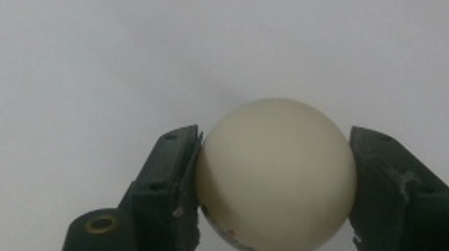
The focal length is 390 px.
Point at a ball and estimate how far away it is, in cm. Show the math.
Location: (268, 225)
Edge pixels: (196, 178), (354, 178)
Size in the image = 354 - 196 = 158 px
Real size ~ 3.7 cm
Distance = focal length * real size / size in the image = 390 * 3.7 / 158 = 9.1 cm
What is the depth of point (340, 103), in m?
0.24
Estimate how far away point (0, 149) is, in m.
0.21
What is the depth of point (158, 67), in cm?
23.8
